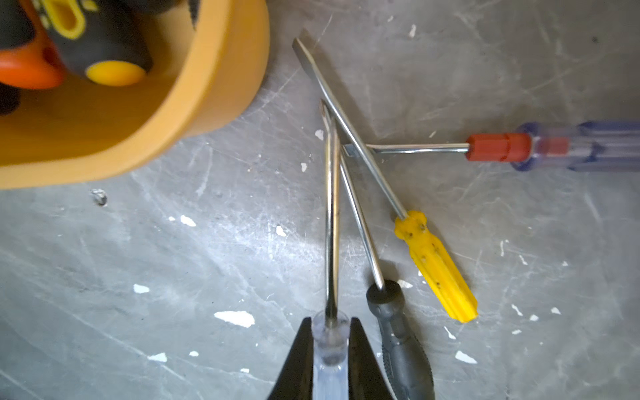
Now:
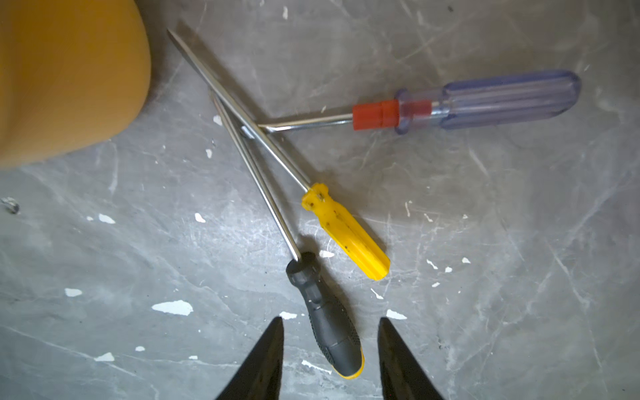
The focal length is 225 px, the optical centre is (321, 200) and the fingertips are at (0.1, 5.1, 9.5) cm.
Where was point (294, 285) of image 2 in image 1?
[375, 315]
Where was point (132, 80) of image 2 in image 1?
[243, 85]
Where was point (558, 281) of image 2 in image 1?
out of view
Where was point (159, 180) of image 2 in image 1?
[248, 188]
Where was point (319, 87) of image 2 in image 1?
[433, 111]
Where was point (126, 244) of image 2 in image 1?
[202, 249]
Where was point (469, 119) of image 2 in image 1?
[608, 164]
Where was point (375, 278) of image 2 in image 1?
[461, 320]
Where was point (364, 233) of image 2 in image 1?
[457, 270]
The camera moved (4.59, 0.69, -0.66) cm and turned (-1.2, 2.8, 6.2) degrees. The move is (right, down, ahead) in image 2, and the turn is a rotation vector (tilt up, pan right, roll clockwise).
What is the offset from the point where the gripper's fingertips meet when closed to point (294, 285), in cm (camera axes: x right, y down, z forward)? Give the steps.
In image 1: (375, 315)
Lens distortion: small
Corrected for the turn = (375, 315) rotated by (1.2, -2.8, -6.2) degrees = (375, 302)
Parallax in x = 375 - 294 = 81 px
Pixels from centre = 375 - 321 = 54 px
Depth = (focal length · move right - pixels from centre · move ahead) / parallax = (225 · 4.59 - 54 · (-0.66)) / 81 = (1032.75 - (-35.64)) / 81 = 1068.39 / 81 = 13.2 cm
Right of the camera ≈ -1.6 cm
Down from the camera ≈ 4.7 cm
Offset = (right, down, depth) - fingertips = (-1.6, 4.7, 13.2) - (0.1, 5.1, 9.5) = (-1.7, -0.4, 3.7) cm
Would closing now pinch that exact spot? no
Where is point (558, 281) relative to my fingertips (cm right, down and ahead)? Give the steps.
In image 1: out of view, so can't triangulate
Depth by eye ≈ 16.5 cm
Right of the camera ≈ 17.5 cm
Down from the camera ≈ 5.6 cm
Offset = (right, down, depth) - fingertips = (17.5, 5.6, 16.5) - (0.1, 5.1, 9.5) = (17.4, 0.5, 7.0) cm
Would closing now pinch that exact spot? no
